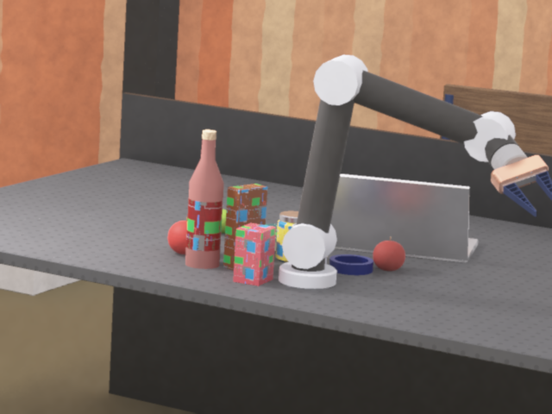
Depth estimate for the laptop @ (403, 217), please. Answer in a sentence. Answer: The depth of the laptop @ (403, 217) is 4.67 metres.
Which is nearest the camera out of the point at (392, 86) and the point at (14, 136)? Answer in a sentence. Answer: Comparing how far the point at (392, 86) and the point at (14, 136) are from the camera, the nearer is the point at (392, 86).
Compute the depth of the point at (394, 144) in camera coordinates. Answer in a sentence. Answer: From the lens, the point at (394, 144) is about 5.31 metres away.
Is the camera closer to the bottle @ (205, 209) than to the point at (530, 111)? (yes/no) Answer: Yes
